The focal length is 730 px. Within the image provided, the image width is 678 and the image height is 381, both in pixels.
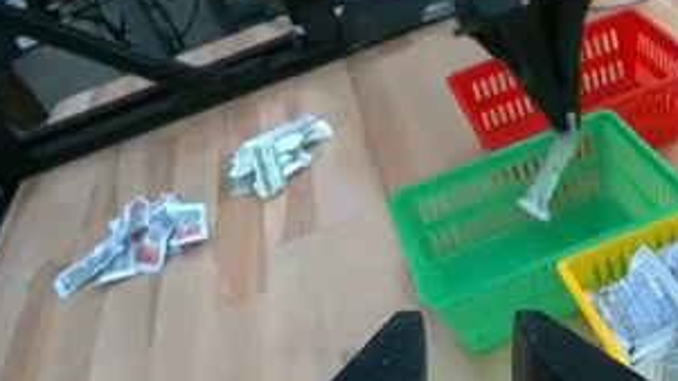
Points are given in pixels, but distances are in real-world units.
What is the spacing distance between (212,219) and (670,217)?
0.381m

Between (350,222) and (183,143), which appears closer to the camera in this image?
(350,222)

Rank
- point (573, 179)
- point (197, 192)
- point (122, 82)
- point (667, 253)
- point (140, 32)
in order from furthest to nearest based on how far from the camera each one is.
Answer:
point (140, 32) → point (122, 82) → point (197, 192) → point (573, 179) → point (667, 253)

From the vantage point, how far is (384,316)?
45.9 cm

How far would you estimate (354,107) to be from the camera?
691mm

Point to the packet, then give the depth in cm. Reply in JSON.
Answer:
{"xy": [552, 181], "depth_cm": 42.1}

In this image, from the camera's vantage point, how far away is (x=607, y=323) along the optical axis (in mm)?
341

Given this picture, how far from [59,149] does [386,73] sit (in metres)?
0.362

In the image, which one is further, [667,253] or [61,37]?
[61,37]

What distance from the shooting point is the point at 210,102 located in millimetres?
804

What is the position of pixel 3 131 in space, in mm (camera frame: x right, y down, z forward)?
(-344, -59, 799)

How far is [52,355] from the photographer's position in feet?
1.819

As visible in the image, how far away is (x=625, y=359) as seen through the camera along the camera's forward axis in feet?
1.042

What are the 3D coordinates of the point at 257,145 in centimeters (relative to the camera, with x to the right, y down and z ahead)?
(-7.0, -4.0, 66.9)

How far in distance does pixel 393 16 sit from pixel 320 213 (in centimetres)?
24.8

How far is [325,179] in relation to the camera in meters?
0.609

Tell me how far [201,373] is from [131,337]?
8.3 centimetres

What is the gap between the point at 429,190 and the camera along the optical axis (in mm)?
455
